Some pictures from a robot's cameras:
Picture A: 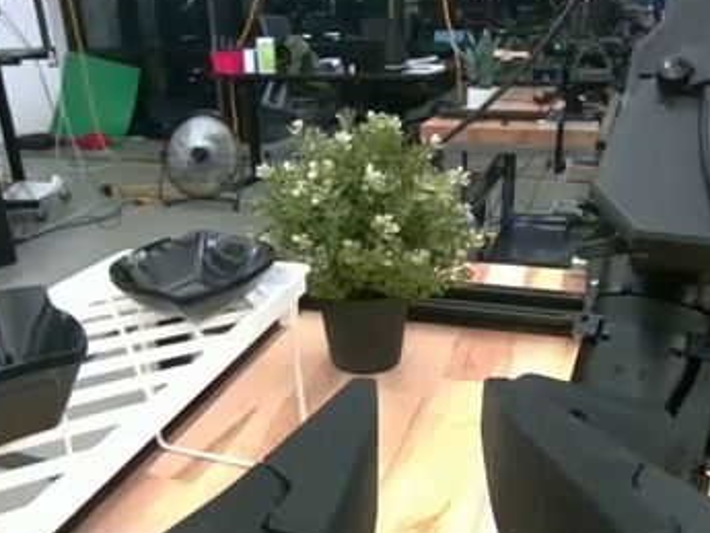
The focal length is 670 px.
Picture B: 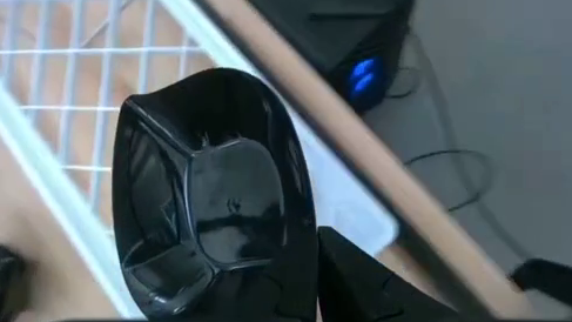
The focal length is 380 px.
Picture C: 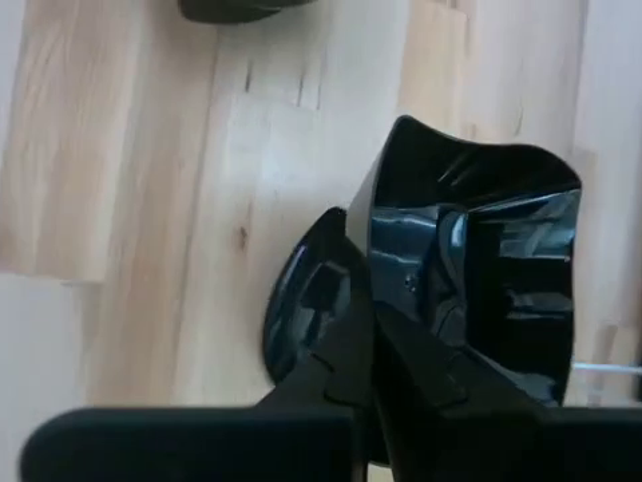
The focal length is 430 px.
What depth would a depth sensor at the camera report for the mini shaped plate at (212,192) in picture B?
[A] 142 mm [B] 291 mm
[A] 142 mm
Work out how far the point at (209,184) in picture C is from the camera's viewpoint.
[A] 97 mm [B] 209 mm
[B] 209 mm
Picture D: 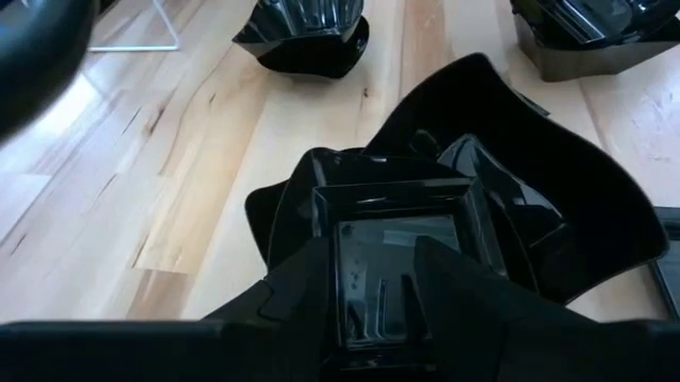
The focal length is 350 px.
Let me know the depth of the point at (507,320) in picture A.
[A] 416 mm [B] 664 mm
[B] 664 mm
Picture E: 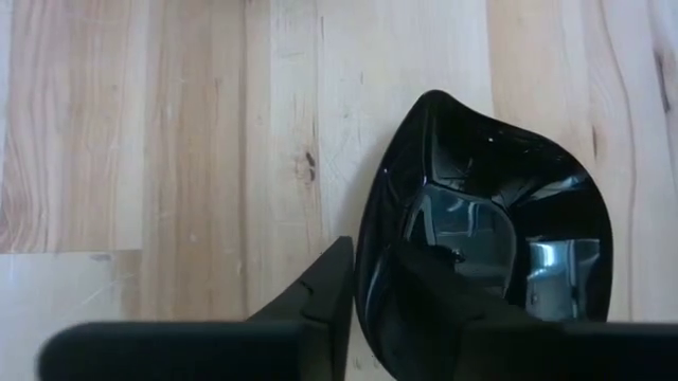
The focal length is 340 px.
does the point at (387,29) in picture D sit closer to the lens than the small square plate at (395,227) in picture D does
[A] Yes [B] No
[B] No
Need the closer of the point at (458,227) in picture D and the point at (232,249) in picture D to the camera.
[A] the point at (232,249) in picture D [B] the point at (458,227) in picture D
[B] the point at (458,227) in picture D
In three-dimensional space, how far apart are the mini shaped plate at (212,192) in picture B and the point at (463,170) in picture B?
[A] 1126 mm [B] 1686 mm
[A] 1126 mm
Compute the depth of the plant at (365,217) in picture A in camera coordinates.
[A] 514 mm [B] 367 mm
[A] 514 mm
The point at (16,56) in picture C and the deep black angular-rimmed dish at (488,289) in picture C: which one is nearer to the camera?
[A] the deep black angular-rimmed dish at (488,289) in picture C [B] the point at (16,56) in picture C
[A] the deep black angular-rimmed dish at (488,289) in picture C
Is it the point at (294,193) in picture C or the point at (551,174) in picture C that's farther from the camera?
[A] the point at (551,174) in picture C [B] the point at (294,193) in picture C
[B] the point at (294,193) in picture C
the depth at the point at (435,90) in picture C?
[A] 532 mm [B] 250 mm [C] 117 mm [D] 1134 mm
[B] 250 mm
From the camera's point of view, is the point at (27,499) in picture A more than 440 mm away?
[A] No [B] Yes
[A] No
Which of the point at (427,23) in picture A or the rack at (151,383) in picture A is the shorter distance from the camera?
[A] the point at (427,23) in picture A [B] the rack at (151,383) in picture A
[B] the rack at (151,383) in picture A
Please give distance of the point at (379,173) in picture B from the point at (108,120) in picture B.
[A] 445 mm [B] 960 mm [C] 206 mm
[C] 206 mm
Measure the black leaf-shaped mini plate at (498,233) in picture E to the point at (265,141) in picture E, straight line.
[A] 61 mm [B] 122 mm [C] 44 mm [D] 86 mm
[D] 86 mm
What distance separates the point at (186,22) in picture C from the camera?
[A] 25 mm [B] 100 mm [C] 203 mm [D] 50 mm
[C] 203 mm
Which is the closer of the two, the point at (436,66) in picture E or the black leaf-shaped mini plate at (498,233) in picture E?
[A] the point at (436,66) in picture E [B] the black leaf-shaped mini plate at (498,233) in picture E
[B] the black leaf-shaped mini plate at (498,233) in picture E
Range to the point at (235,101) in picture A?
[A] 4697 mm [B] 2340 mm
[A] 4697 mm
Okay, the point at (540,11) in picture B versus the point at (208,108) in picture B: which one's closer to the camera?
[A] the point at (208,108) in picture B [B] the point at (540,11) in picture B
[A] the point at (208,108) in picture B
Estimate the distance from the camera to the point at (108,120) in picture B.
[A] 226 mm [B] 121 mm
[A] 226 mm
